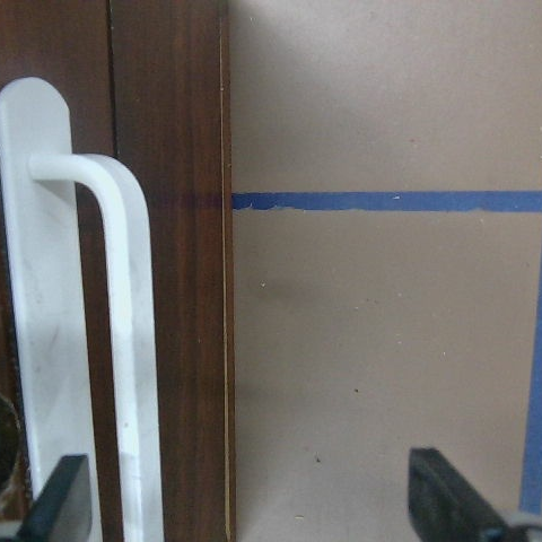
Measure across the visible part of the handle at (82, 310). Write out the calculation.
True size ≈ 4.0 cm
Edges: (14, 317), (153, 304)
Size in pixels = √((153 - 14)² + (317 - 304)²) = 140 px
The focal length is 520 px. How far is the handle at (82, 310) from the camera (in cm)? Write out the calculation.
Depth = focal length · true size / size in pixels = 520 · 4.0 / 140 = 14.9 cm
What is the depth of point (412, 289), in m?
0.27
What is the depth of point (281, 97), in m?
0.28
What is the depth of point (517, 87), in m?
0.23
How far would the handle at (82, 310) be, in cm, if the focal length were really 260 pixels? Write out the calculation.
Depth = focal length · true size / size in pixels = 260 · 4.0 / 140 = 7.4 cm
